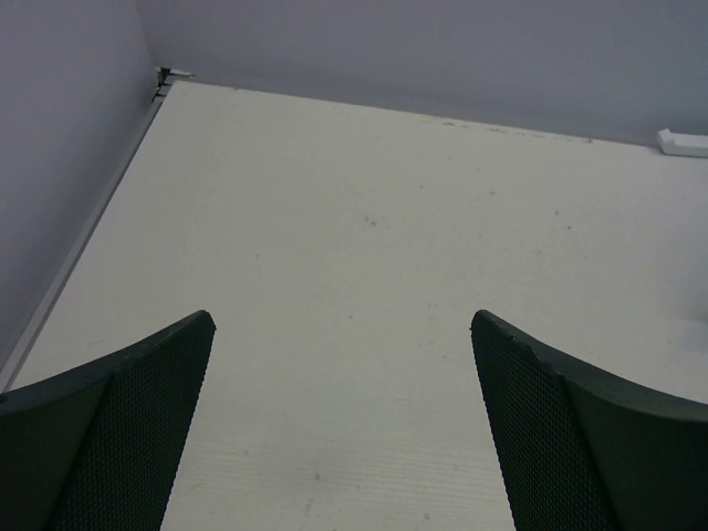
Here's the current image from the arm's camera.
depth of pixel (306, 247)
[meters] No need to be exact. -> 0.49m
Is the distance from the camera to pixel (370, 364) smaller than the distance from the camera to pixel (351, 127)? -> yep
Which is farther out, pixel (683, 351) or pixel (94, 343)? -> pixel (683, 351)
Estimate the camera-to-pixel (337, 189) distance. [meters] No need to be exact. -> 0.55m
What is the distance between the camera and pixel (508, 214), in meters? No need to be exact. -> 0.57m
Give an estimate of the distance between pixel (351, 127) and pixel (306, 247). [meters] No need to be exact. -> 0.24m
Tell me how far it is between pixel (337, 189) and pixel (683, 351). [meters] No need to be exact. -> 0.44m
